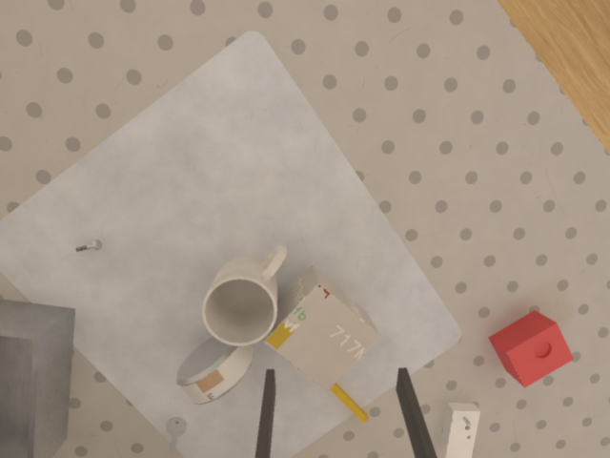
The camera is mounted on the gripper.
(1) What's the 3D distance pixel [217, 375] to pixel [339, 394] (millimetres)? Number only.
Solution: 180
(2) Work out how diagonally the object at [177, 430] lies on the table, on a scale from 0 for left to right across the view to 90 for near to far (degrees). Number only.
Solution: 87
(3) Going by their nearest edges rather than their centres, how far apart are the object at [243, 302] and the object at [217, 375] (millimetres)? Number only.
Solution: 7
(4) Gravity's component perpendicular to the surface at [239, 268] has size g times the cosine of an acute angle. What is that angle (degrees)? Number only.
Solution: 90
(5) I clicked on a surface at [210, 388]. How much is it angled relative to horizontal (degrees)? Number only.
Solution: 1
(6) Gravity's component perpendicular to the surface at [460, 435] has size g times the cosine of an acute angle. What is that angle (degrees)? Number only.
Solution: 0
